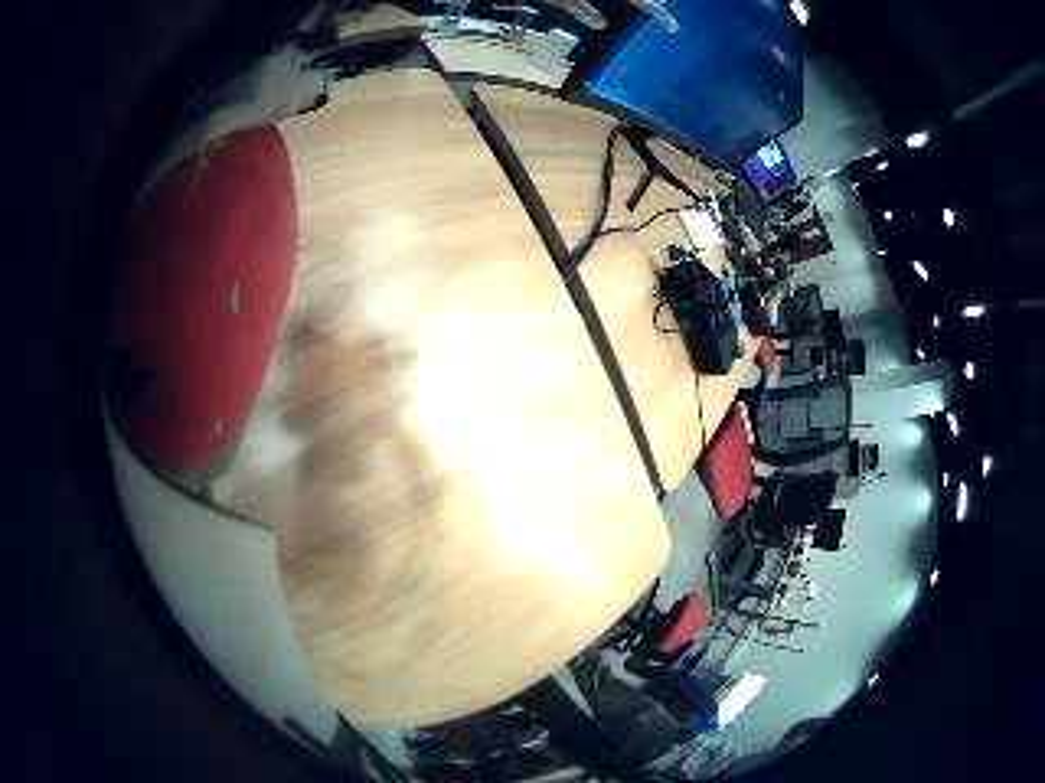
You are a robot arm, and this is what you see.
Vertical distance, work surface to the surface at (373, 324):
0 inches
